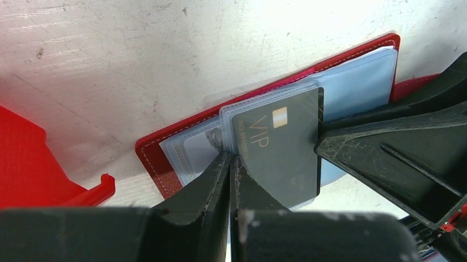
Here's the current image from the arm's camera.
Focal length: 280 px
<question>Along the tool's pointing axis, how far past the tip is the dark credit card located at <276, 129>, in inches?</question>
<answer>0.6 in</answer>
<question>Could you work out how far sideways the hand needs to shift to line up with the dark credit card located at <276, 129>, in inches?</question>
<answer>1.0 in to the right</answer>
